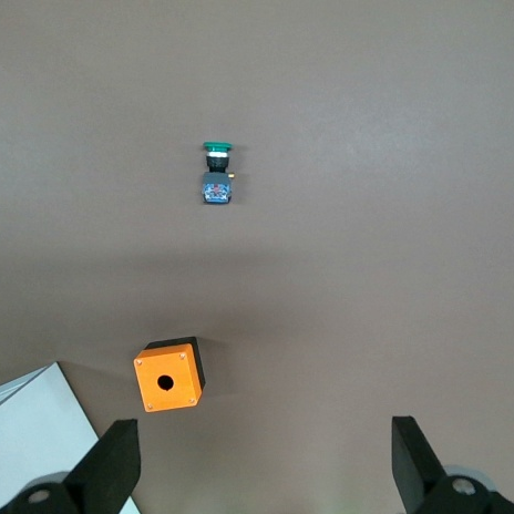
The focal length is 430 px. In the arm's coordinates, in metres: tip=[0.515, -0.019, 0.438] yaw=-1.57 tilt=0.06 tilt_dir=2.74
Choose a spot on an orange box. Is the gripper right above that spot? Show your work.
Orange box: at (170, 368)
Spot straight below the gripper: (290, 255)
Offset right in the image ≈ -0.162 m
Offset up in the image ≈ -0.143 m
Image right, in the arm's axes = (cos(yaw), sin(yaw)) = (cos(-1.57), sin(-1.57)) = (0.001, -1.000)
Image up, in the arm's axes = (-sin(yaw), cos(yaw)) = (1.000, 0.001)
Move = offset right × image right + offset up × image up = -0.162 × (0.001, -1.000) + (-0.143) × (1.000, 0.001) = (-0.143, 0.162) m
Target = tip + move = (0.515, -0.019) + (-0.143, 0.162) = (0.372, 0.143) m
Distance to move = √((-0.143)² + 0.162²) = 0.216 m
Lined up (within 0.02 m)? 0.216 ≥ 0.02, so no
